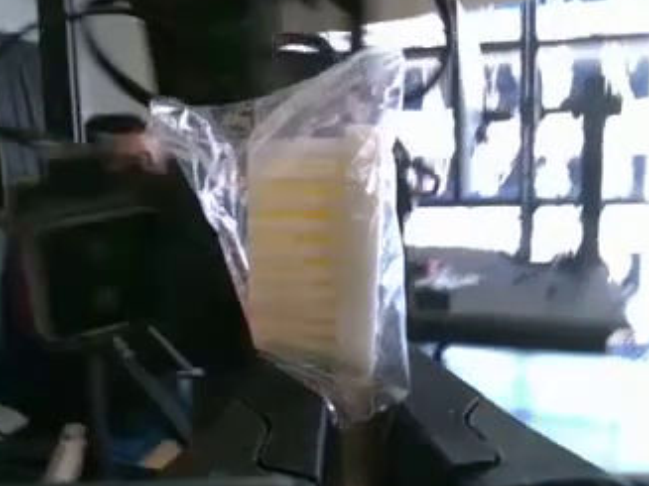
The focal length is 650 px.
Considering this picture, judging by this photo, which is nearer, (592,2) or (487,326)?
(487,326)

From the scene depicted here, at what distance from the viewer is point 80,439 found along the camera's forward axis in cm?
76.2

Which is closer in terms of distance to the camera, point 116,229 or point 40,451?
point 116,229

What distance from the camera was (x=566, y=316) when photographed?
3.352ft

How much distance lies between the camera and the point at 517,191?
336.5 cm

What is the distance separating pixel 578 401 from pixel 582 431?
305 millimetres

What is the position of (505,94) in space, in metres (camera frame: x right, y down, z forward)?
(0.926, -0.770, 3.354)

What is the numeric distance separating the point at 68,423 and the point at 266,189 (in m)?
0.786

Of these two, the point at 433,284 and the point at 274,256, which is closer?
the point at 274,256

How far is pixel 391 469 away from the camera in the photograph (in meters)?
0.079

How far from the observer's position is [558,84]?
3.328 metres

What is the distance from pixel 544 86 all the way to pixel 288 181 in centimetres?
354.0

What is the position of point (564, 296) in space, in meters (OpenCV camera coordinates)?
(0.408, 0.091, 1.125)

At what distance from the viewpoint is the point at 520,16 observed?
3.271m

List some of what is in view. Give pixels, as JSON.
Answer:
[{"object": "clear wrapper", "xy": [336, 393]}, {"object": "clear-wrapped toothbrush", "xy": [314, 221]}]

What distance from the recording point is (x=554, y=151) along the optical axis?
10.782 feet

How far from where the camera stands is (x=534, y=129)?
3308 millimetres

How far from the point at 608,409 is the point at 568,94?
1550 mm
